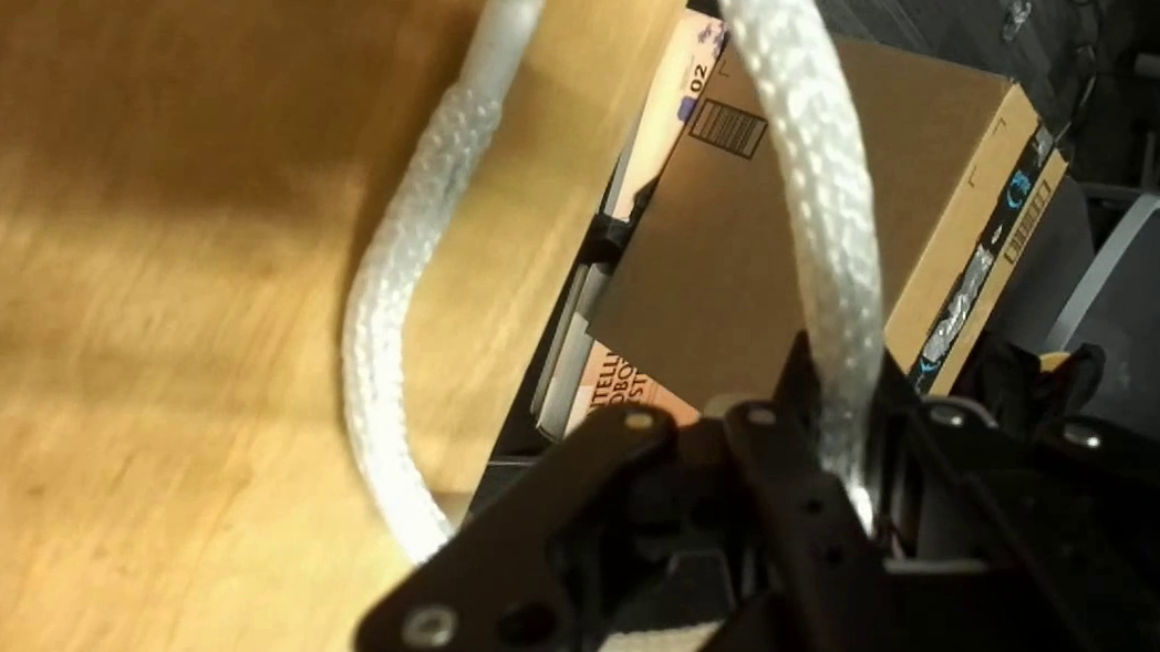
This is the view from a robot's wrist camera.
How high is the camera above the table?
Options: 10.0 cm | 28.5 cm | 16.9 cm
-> 16.9 cm
